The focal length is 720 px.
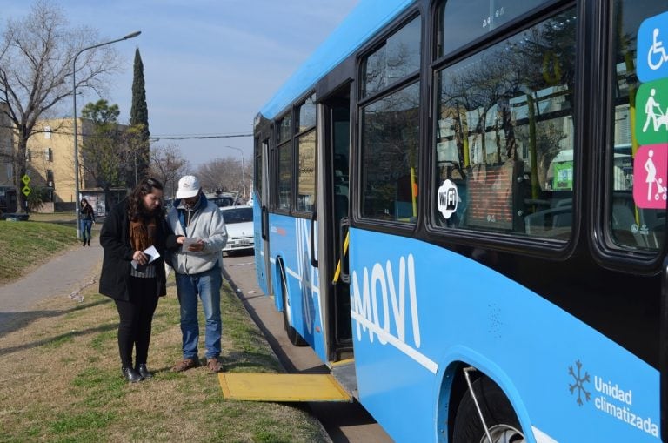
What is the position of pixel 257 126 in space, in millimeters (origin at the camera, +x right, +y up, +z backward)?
(-1151, 1434, -10898)

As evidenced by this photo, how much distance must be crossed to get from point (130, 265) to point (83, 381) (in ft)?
4.16

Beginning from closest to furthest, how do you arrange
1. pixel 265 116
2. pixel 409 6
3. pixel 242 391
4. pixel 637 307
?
pixel 637 307, pixel 409 6, pixel 242 391, pixel 265 116

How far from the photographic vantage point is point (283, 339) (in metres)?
10.1

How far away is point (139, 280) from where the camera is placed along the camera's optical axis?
630 cm

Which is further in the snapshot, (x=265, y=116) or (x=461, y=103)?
(x=265, y=116)

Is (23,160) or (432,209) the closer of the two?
(432,209)

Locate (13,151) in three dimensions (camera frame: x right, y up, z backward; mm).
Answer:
(-22989, 5053, -51688)

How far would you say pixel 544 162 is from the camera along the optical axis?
2762mm

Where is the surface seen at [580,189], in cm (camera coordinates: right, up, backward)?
(84, 11, -246)

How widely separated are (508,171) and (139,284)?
164 inches

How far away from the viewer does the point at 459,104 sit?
11.6ft

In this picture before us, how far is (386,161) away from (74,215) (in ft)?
216

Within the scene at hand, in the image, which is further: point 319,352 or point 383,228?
point 319,352

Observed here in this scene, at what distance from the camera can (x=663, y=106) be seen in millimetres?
2059

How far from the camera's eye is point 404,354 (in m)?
4.21

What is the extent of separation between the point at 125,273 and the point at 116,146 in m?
54.8

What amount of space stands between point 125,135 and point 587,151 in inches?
2397

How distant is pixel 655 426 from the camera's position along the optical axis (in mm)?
2027

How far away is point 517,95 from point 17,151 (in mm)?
50182

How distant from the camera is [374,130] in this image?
481 centimetres

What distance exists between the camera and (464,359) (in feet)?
10.9

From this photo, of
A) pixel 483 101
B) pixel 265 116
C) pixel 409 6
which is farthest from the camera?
pixel 265 116
